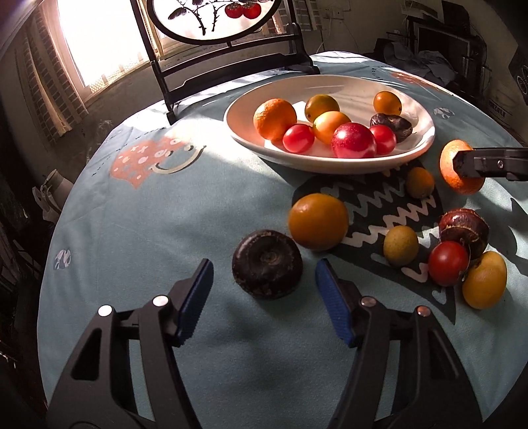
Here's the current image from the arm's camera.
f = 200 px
Between the small orange located at column 317, row 219 and the light blue printed cloth, the nearer to the camera turns out to be the small orange.
A gripper closing on the dark fruit located at column 266, row 265 needs an opening of about 0.042 m.
From the viewpoint of this photo, the white plate is 0.269 m away.
The photo places the dark fruit located at column 266, row 265 at a depth of 0.114 m.
